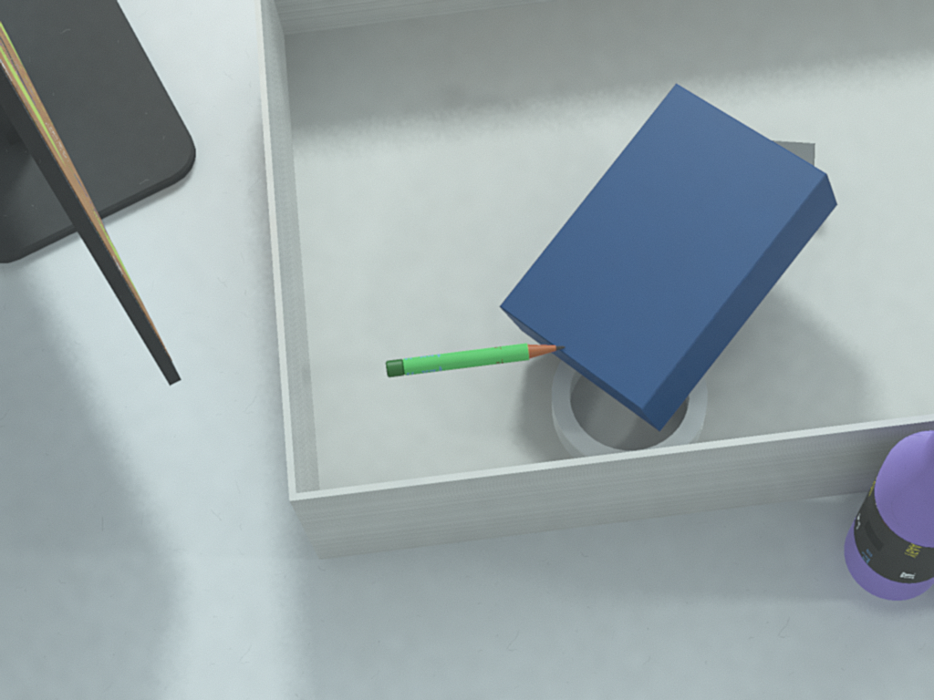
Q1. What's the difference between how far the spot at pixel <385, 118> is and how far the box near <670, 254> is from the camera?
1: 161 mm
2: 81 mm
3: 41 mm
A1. 1: 161 mm

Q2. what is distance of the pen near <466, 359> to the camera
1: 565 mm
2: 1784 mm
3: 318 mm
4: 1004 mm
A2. 4: 1004 mm

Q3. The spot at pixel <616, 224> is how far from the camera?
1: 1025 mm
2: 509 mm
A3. 1: 1025 mm

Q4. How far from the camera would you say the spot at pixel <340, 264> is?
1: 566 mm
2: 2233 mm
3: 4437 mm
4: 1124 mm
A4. 4: 1124 mm

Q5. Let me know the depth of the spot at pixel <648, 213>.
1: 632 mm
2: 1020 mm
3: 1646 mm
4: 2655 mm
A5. 2: 1020 mm

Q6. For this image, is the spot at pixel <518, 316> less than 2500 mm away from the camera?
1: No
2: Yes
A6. 2: Yes

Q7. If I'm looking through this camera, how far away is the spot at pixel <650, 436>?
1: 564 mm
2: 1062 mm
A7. 2: 1062 mm

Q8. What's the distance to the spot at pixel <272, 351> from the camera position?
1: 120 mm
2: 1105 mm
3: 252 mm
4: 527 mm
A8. 2: 1105 mm

